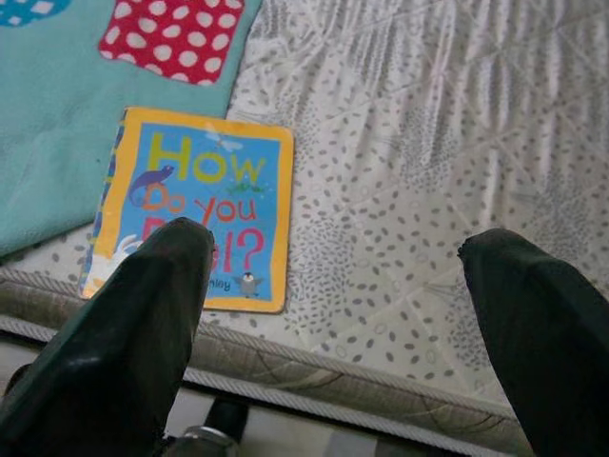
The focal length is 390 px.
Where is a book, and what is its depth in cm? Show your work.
Location: (195, 205)
Edges: (100, 201), (290, 218)
Span in the image = √((290 − 100)² + (218 − 201)²) = 191 px
Actual span ≈ 17.3 cm
Distance from the camera = focal length × actual span ÷ span in the image = 390 × 17.3 ÷ 191 = 35.3 cm
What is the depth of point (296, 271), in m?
0.362
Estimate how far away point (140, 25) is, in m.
0.425
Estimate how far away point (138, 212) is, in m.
0.351
